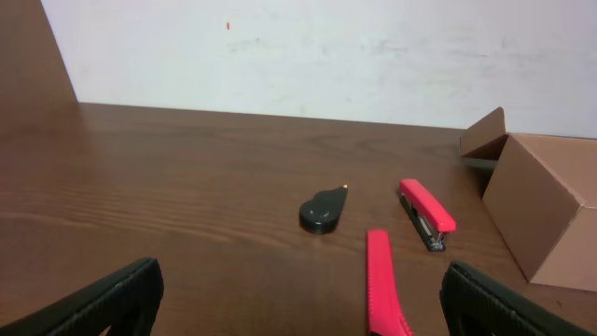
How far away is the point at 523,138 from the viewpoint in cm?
35.6

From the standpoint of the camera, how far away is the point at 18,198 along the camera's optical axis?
0.374 meters

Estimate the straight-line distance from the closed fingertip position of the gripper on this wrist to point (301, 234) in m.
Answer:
0.247

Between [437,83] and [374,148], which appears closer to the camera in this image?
[374,148]

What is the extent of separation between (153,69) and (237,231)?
427mm

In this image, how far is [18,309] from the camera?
0.252 meters

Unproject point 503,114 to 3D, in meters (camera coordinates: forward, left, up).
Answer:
(0.365, -0.247, 0.066)

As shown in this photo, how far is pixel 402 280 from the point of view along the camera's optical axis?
290mm

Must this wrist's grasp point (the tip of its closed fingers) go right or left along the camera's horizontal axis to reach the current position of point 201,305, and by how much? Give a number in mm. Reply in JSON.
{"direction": "left", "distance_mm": 85}

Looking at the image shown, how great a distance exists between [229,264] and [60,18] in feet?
1.935

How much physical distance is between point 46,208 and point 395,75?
55.9 cm

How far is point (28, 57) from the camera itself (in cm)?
53.6

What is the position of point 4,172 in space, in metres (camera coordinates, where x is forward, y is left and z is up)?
(0.422, 0.417, -0.006)

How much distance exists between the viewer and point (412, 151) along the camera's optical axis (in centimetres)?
51.1

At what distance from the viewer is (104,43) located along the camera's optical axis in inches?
22.60

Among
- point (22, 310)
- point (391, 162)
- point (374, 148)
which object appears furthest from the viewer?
point (374, 148)

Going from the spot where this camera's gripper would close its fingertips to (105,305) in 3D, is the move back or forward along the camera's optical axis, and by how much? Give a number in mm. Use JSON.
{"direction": "back", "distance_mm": 24}

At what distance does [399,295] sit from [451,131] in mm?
415

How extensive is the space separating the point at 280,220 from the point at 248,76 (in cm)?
33.4

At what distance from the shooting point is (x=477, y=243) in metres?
0.337

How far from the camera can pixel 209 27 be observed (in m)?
0.538

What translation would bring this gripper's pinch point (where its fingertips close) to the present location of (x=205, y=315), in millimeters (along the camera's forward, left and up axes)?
(159, 79, -90)

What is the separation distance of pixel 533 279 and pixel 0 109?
31.15 inches

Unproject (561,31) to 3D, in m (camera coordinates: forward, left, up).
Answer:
(0.484, -0.421, 0.221)

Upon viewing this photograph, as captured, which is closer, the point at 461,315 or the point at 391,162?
the point at 461,315

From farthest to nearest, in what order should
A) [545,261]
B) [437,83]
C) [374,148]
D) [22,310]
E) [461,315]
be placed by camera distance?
[437,83] > [374,148] > [545,261] > [22,310] > [461,315]

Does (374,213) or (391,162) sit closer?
(374,213)
